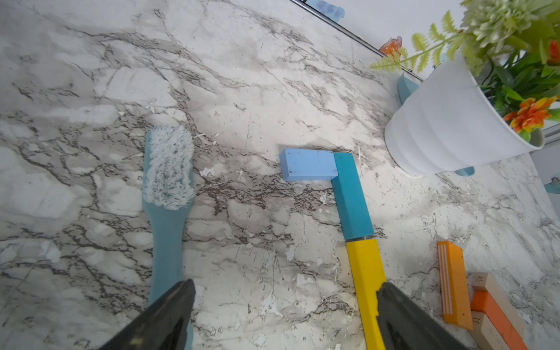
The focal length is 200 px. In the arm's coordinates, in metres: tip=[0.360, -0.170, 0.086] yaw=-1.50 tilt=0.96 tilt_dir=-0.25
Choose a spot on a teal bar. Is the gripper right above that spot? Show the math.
Teal bar: pixel (353, 212)
Spot straight below the gripper: (244, 283)
Error right in the picture ~ 0.107 m
Error up in the picture ~ 0.061 m
Picture right, in the arm's axes = (cos(yaw), sin(yaw)) = (cos(-1.50), sin(-1.50)) = (0.071, -0.997)
Picture up, in the arm's axes = (-sin(yaw), cos(yaw)) = (0.997, 0.071)
Move = error right * picture right + error up * picture up = 0.107 * (0.071, -0.997) + 0.061 * (0.997, 0.071) = (0.068, -0.102) m
New position = tip + move = (0.360, -0.170) + (0.068, -0.102) = (0.428, -0.272) m
Distance to move = sqrt(0.068**2 + (-0.102)**2) = 0.123 m
Lined up (within 0.02 m)? 0.123 >= 0.02, so no
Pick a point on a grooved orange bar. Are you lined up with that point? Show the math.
Grooved orange bar: pixel (453, 284)
Spot straight below the gripper: (244, 283)
Error right in the picture ~ 0.242 m
Error up in the picture ~ -0.006 m
Picture right, in the arm's axes = (cos(yaw), sin(yaw)) = (cos(-1.50), sin(-1.50)) = (0.071, -0.997)
Picture up, in the arm's axes = (-sin(yaw), cos(yaw)) = (0.997, 0.071)
Move = error right * picture right + error up * picture up = 0.242 * (0.071, -0.997) + (-0.006) * (0.997, 0.071) = (0.011, -0.242) m
New position = tip + move = (0.360, -0.170) + (0.011, -0.242) = (0.371, -0.412) m
Distance to move = sqrt(0.011**2 + (-0.242)**2) = 0.242 m
Lined up (within 0.02 m)? 0.242 >= 0.02, so no
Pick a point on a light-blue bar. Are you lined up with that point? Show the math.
Light-blue bar: pixel (307, 163)
Spot straight below the gripper: (244, 283)
Error right in the picture ~ 0.053 m
Error up in the picture ~ 0.103 m
Picture right, in the arm's axes = (cos(yaw), sin(yaw)) = (cos(-1.50), sin(-1.50)) = (0.071, -0.997)
Picture up, in the arm's axes = (-sin(yaw), cos(yaw)) = (0.997, 0.071)
Move = error right * picture right + error up * picture up = 0.053 * (0.071, -0.997) + 0.103 * (0.997, 0.071) = (0.106, -0.046) m
New position = tip + move = (0.360, -0.170) + (0.106, -0.046) = (0.466, -0.216) m
Distance to move = sqrt(0.106**2 + (-0.046)**2) = 0.116 m
Lined up (within 0.02 m)? 0.116 >= 0.02, so no
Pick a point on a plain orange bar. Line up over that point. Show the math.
Plain orange bar: pixel (497, 318)
Spot straight below the gripper: (244, 283)
Error right in the picture ~ 0.318 m
Error up in the picture ~ -0.043 m
Picture right, in the arm's axes = (cos(yaw), sin(yaw)) = (cos(-1.50), sin(-1.50)) = (0.071, -0.997)
Picture up, in the arm's axes = (-sin(yaw), cos(yaw)) = (0.997, 0.071)
Move = error right * picture right + error up * picture up = 0.318 * (0.071, -0.997) + (-0.043) * (0.997, 0.071) = (-0.020, -0.320) m
New position = tip + move = (0.360, -0.170) + (-0.020, -0.320) = (0.340, -0.490) m
Distance to move = sqrt((-0.020)**2 + (-0.320)**2) = 0.321 m
Lined up before the move (within 0.02 m)? 0.321 >= 0.02, so no
